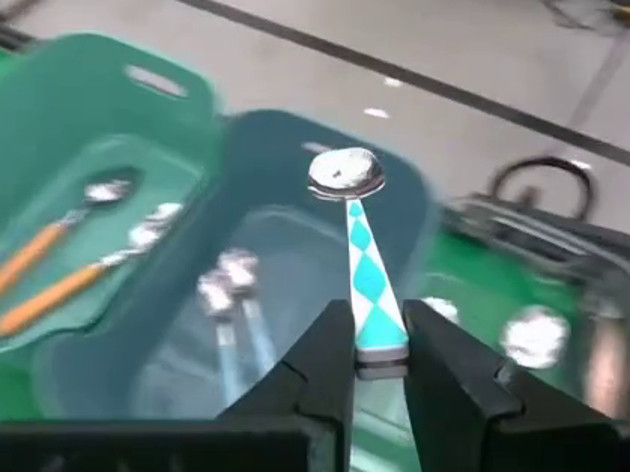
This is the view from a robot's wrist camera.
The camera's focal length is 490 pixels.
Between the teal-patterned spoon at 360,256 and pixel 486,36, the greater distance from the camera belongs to pixel 486,36.
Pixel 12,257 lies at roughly 44.7 cm from the camera.
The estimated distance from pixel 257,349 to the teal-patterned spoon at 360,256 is 31.0 cm.
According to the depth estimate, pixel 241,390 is 39.9 cm from the camera.
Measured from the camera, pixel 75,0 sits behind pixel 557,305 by 151.7 cm.
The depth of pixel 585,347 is 41.7 cm.
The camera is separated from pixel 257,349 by 41.5 cm.
